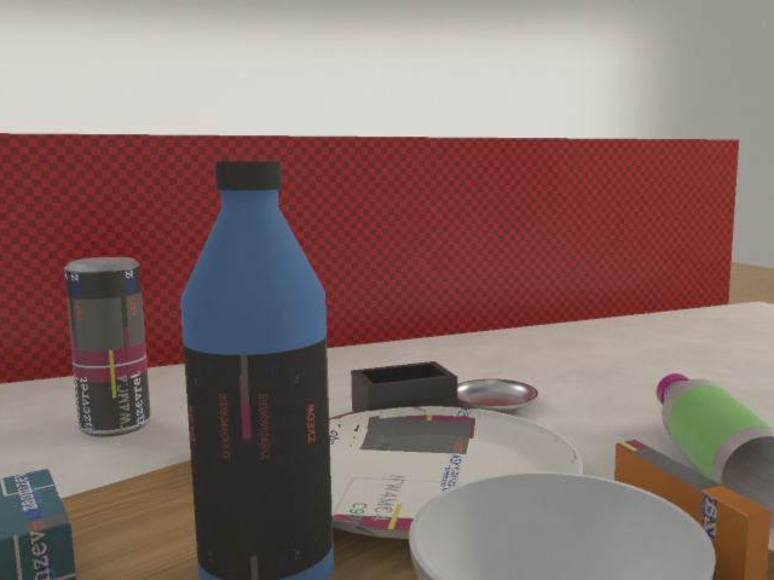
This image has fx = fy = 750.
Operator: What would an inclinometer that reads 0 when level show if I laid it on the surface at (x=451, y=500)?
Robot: around 82 deg
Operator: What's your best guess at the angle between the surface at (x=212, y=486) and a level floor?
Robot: around 90 deg
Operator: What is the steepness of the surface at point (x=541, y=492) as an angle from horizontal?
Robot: around 74 deg
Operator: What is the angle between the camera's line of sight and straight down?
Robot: around 80 deg
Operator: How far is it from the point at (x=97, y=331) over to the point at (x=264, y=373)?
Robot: around 11 inches
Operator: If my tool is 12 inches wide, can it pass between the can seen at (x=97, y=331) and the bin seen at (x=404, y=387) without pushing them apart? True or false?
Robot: false
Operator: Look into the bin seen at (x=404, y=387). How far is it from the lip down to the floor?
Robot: around 1 inch
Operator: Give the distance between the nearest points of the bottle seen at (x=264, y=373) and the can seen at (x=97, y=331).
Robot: around 8 inches
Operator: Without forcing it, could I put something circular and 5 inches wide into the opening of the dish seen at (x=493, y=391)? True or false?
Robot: false
